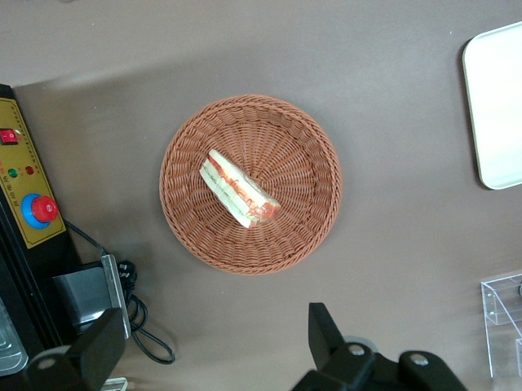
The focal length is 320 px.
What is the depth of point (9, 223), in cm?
44.2
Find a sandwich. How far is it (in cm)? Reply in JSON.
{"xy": [241, 195], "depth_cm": 45.3}
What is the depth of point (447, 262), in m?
0.597
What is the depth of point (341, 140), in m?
0.547
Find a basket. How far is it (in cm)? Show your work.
Pixel: (302, 236)
Endpoints: (159, 184), (341, 184)
Size in pixels = 341 - 159 = 182 px
Real size ~ 29.1 cm
Distance = focal length * real size / size in pixels = 320 * 29.1 / 182 = 51.2 cm
